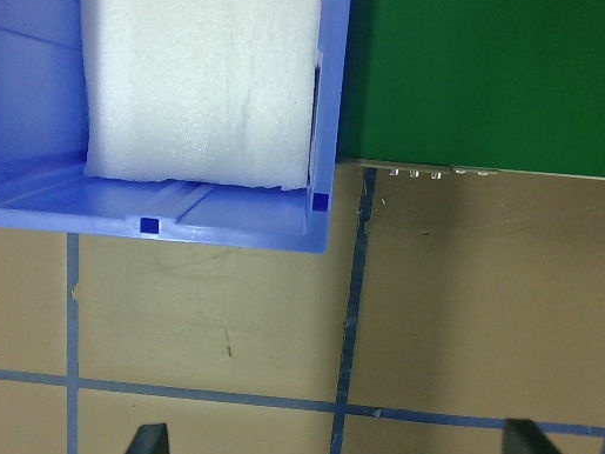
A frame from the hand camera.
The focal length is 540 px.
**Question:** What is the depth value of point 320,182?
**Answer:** Approximately 30.1cm.

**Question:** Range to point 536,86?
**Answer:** Approximately 35.3cm.

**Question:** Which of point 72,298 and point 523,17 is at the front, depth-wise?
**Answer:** Point 523,17.

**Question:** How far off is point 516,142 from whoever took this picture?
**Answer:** Approximately 35.9cm.

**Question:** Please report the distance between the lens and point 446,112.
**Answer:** Approximately 35.6cm.

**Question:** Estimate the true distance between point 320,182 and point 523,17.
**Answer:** Approximately 17.2cm.

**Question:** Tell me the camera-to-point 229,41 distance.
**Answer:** Approximately 38.5cm.

